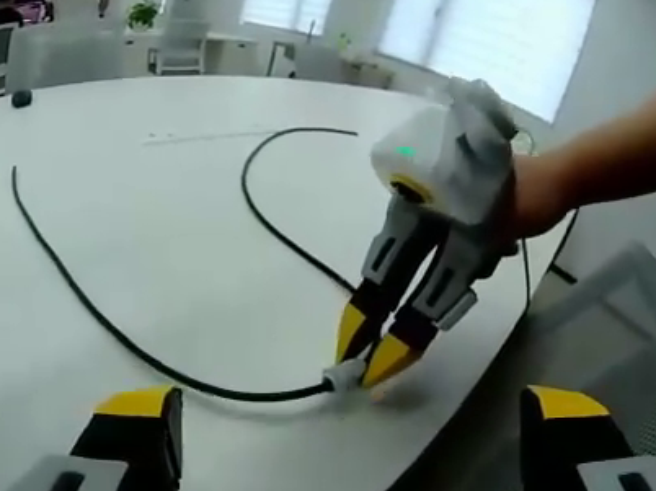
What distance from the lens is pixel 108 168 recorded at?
0.426 m

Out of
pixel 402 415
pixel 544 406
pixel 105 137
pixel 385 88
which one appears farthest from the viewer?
pixel 385 88

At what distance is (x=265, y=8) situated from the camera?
3.745 meters

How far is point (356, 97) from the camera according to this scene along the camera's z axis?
4.489ft

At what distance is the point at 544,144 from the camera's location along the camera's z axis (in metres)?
2.018

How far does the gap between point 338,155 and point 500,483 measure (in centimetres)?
61.5

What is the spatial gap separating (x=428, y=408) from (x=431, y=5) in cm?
306.5

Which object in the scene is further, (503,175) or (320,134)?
(320,134)

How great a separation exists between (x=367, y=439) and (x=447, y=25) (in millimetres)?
2953

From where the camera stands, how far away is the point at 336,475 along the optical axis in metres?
0.190

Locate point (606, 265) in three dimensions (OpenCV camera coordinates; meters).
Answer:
(0.318, 0.024, 0.301)

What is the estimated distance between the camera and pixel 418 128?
174mm

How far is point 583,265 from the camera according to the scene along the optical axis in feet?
6.560

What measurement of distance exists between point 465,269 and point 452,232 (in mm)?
27

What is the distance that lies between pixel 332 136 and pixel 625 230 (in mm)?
2227

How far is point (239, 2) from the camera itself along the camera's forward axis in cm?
410.1

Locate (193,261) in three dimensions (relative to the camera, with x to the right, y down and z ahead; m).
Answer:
(-0.134, 0.016, 0.325)

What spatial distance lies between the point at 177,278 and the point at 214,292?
0.133ft

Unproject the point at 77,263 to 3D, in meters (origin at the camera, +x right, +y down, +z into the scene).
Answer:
(-0.246, 0.019, 0.273)

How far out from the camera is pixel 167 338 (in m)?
0.245

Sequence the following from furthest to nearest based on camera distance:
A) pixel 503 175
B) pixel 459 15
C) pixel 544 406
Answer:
pixel 459 15 > pixel 503 175 > pixel 544 406

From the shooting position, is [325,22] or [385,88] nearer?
[385,88]

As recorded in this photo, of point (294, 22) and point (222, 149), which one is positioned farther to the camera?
point (294, 22)
